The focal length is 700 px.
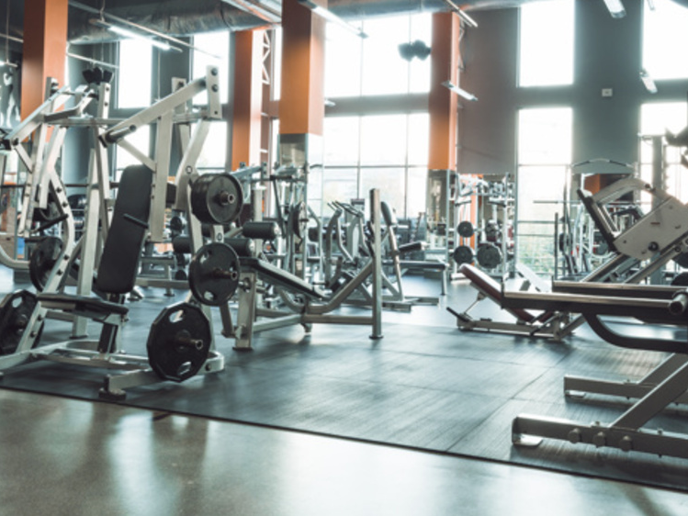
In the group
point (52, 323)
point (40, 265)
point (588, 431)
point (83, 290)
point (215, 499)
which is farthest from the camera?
point (52, 323)

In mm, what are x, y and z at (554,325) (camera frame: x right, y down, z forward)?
(1480, 475, 4892)

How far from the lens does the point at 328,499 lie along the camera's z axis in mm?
1802

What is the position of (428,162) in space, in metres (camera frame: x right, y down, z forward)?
(1.54, -1.73, 12.73)

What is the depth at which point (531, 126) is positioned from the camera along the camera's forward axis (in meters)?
13.2

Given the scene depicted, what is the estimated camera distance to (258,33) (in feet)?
45.7

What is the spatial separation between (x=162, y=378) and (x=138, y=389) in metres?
0.15

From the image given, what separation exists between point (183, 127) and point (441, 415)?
1857 millimetres

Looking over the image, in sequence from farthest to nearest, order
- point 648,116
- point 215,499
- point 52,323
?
1. point 648,116
2. point 52,323
3. point 215,499

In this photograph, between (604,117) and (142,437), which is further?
(604,117)

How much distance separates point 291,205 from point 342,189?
927 cm

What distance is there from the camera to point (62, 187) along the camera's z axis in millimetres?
3743

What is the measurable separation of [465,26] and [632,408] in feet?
41.7

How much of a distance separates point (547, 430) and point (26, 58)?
9.78 meters

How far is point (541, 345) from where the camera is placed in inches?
181

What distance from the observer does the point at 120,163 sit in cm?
1594

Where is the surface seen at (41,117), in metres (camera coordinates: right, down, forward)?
(-1.59, -0.74, 3.74)

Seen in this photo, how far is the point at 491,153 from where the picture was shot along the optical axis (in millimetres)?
13421

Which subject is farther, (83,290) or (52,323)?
(52,323)

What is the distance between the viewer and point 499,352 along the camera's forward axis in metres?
4.29

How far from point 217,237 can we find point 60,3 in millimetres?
8189

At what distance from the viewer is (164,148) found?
3201 millimetres

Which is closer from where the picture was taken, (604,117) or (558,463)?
(558,463)
